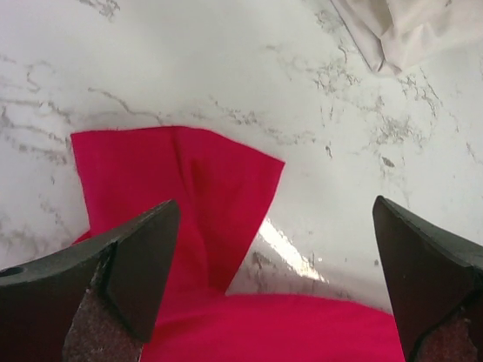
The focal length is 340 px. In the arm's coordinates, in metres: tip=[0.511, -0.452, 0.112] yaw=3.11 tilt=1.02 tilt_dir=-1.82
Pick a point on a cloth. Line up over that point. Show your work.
Cloth: pixel (222, 183)
Where the gripper would land: (233, 203)
Gap right in the picture ≈ -0.008 m
Gap up in the picture ≈ 0.014 m
Picture right, in the arm's axes = (cos(yaw), sin(yaw)) = (cos(3.11), sin(3.11)) = (-1.000, 0.032)
Picture up, in the arm's axes = (-sin(yaw), cos(yaw)) = (-0.032, -1.000)
Move = gap right × picture right + gap up × picture up = -0.008 × (-1.000, 0.032) + 0.014 × (-0.032, -1.000) = (0.008, -0.014) m
Target = tip + move = (0.511, -0.452) + (0.008, -0.014) = (0.519, -0.466) m
Length of the move = √(0.008² + (-0.014)²) = 0.016 m
Lined up to begin with (within 0.02 m)? 0.016 < 0.02, so yes
